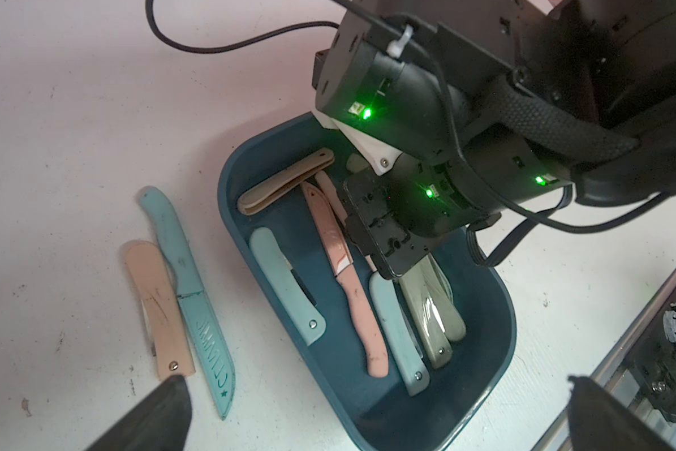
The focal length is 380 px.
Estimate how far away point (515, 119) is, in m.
0.136
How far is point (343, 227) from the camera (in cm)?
34.3
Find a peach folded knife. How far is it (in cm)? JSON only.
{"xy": [288, 180], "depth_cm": 32.7}
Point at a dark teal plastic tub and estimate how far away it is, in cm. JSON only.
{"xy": [393, 416], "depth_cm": 29.0}
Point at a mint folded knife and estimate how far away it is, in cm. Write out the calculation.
Location: (288, 286)
Endpoints: (254, 230), (319, 338)
Size in the image = sqrt((319 - 254)**2 + (338 - 230)**2) = 126 px
Physical size ~ 9.5 cm
Distance from the camera = focal length * physical size / size in the image = 380 * 9.5 / 126 = 28.7 cm
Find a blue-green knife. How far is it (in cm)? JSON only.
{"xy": [182, 272], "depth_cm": 27.9}
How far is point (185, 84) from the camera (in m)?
0.351
